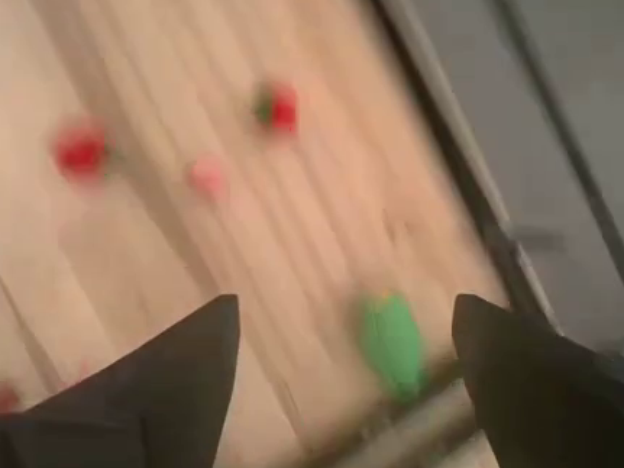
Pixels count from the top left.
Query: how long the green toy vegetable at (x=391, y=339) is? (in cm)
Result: 10 cm.
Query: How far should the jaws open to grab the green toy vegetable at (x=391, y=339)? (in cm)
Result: 6 cm.
